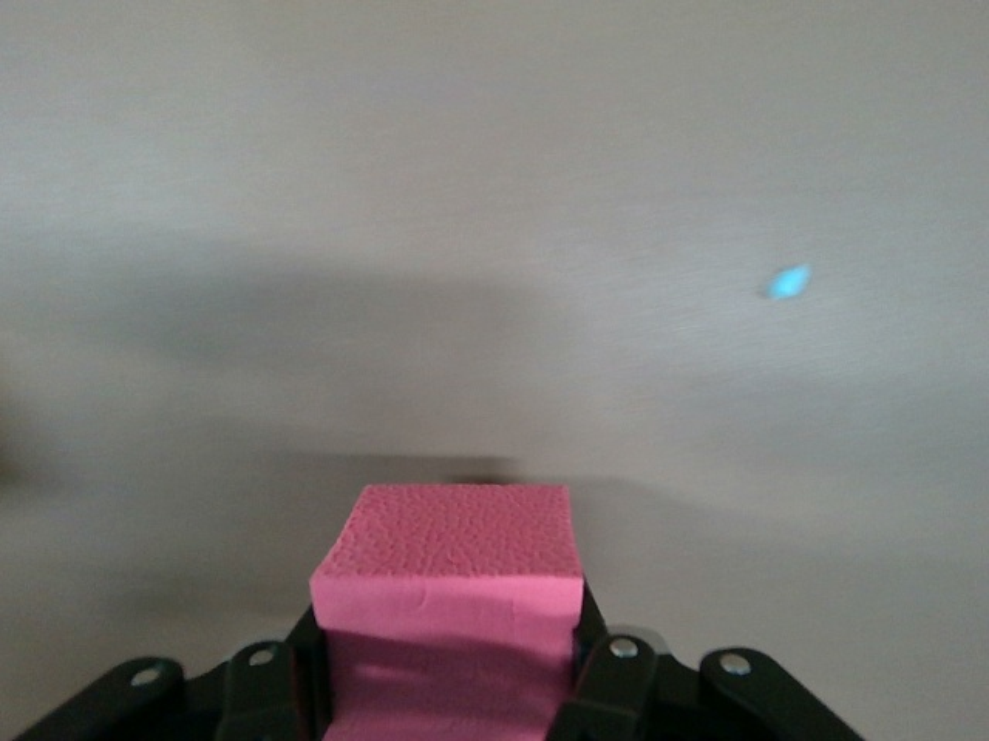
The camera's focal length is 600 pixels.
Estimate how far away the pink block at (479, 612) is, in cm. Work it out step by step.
Physical size ≈ 5.5 cm
Edge pixels: (316, 612), (578, 612)
Apparent size = 578 − 316 = 262 px
Distance = focal length × physical size / apparent size = 600 × 5.5 / 262 = 12.6 cm
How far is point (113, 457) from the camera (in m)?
0.215
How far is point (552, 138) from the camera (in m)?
0.202
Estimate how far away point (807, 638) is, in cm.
22.0
